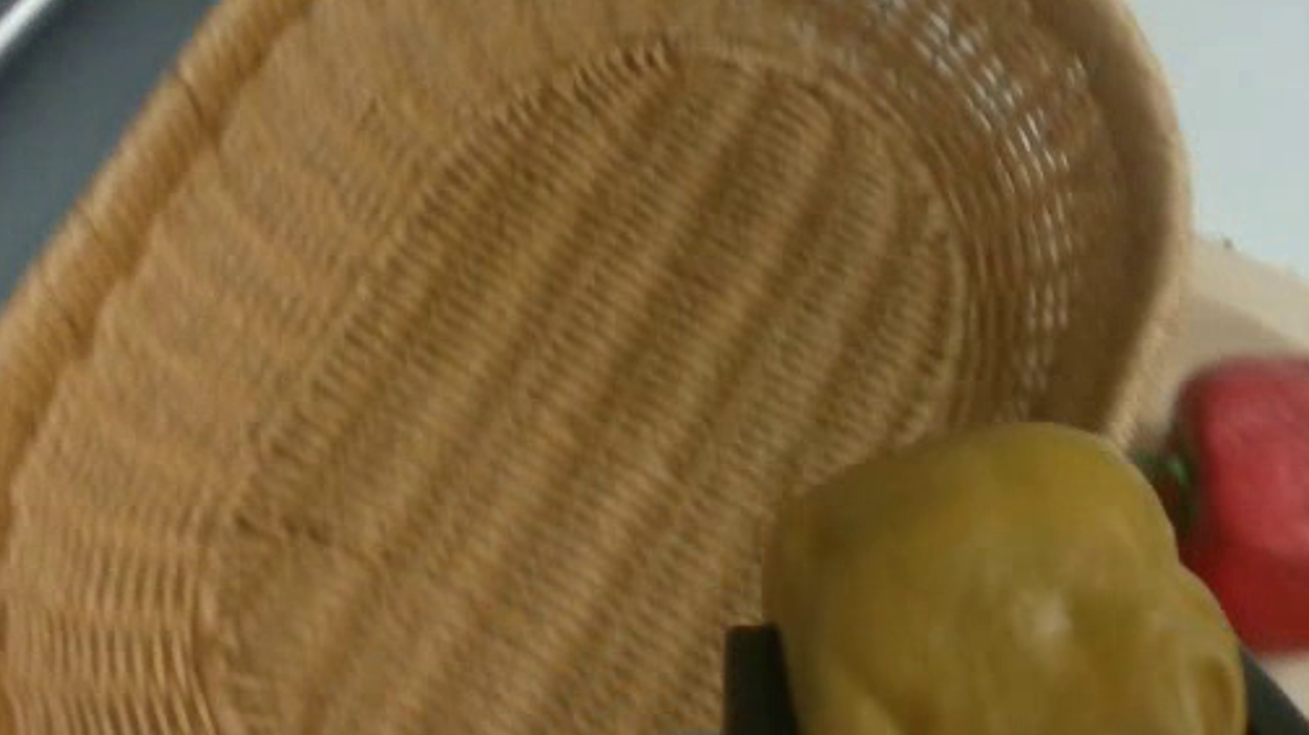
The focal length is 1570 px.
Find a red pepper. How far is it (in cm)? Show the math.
Pixel: (1299, 496)
Edge pixels: (1286, 357), (1301, 649)
Apparent size = sqrt((1301 - 1286)**2 + (649 - 357)**2) = 292 px
Actual size ~ 7.6 cm
Depth = focal length * actual size / apparent size = 1570 * 7.6 / 292 = 40.9 cm
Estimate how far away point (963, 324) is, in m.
0.47
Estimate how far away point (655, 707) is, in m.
0.43
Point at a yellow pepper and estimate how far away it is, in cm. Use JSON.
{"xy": [1013, 668], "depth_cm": 15.2}
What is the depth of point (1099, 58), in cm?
43.8
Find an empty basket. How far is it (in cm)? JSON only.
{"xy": [277, 475], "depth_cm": 45.1}
